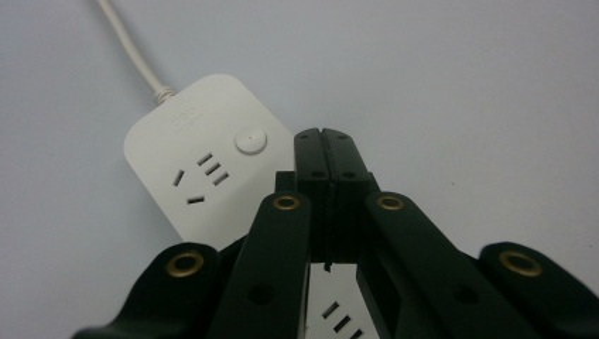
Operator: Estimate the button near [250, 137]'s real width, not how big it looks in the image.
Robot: About 1.4 centimeters across.
